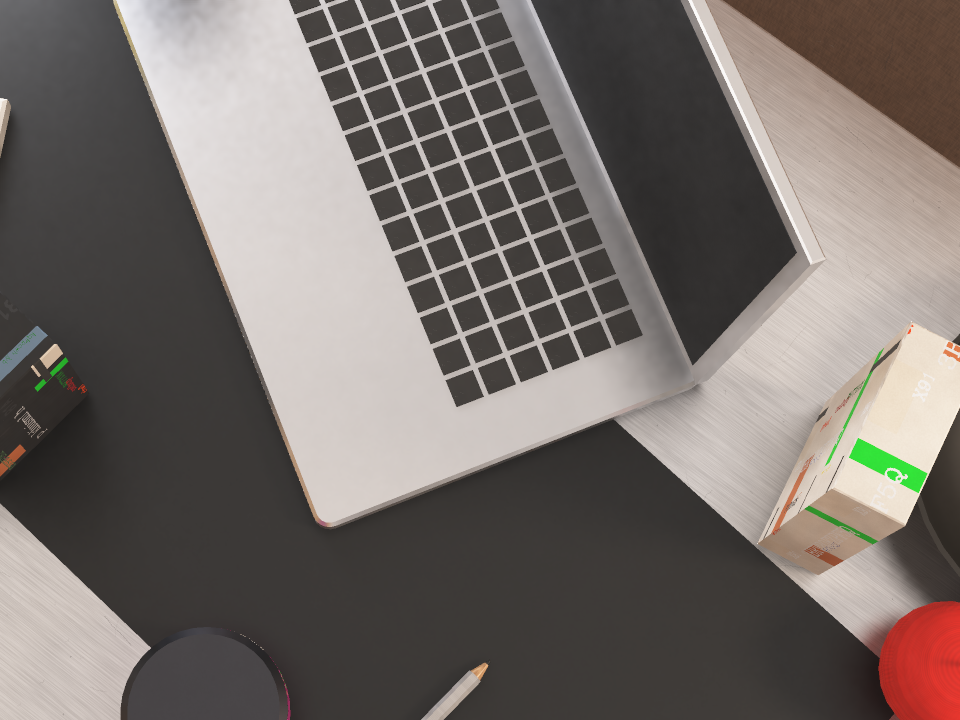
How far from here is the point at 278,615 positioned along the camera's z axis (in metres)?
1.000

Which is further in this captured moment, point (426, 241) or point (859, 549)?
point (426, 241)

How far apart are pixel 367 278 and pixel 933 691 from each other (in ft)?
1.218

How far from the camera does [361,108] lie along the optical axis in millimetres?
1058

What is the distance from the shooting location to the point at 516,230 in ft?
3.429

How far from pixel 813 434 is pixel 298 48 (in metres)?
0.361

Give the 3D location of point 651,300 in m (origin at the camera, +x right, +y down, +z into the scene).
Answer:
(0.095, -0.033, 1.041)

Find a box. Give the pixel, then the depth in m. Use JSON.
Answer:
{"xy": [868, 453], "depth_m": 0.859}

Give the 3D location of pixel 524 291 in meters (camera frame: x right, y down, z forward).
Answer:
(0.025, -0.038, 1.037)

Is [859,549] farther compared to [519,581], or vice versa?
[519,581]

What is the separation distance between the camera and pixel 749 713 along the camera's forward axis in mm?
1000

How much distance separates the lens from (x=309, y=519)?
39.88 inches

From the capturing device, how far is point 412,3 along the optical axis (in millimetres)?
1075

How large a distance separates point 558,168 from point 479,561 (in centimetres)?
22.5

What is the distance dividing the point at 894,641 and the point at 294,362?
35.1cm

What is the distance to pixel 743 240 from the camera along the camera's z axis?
0.898m

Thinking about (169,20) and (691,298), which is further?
(169,20)

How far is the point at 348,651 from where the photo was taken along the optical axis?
0.997 metres
